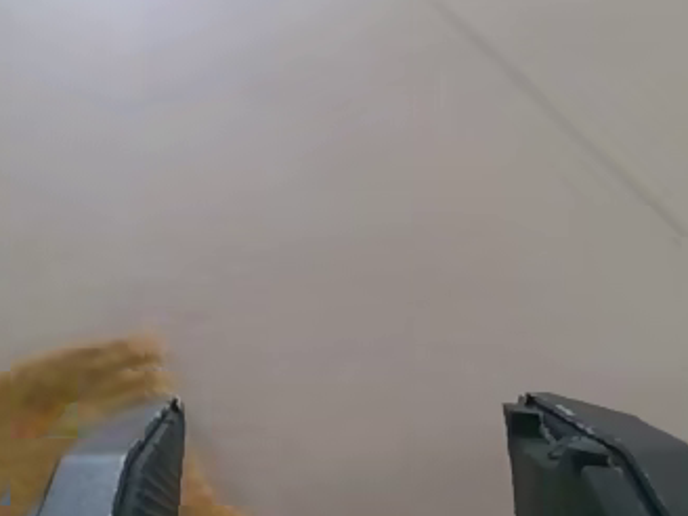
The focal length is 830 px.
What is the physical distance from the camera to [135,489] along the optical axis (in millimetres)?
73

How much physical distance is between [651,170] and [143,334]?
15.5cm

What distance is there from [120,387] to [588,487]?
0.101 m

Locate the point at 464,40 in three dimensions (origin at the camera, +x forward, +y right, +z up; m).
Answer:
(0.287, 0.039, 0.071)

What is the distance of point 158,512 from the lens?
0.080m

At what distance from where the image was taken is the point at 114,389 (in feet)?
0.500

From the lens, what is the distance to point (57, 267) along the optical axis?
18.2cm

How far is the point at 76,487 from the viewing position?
72mm

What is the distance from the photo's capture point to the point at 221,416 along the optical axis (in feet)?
0.503

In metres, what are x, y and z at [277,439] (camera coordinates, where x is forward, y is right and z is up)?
(0.151, -0.012, -0.034)

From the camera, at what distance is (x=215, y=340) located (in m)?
0.171

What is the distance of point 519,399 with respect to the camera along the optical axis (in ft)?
0.558

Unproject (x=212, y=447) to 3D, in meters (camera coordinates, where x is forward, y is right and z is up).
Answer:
(0.146, -0.024, -0.034)

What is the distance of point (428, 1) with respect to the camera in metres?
0.304

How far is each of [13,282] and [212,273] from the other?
0.044 metres
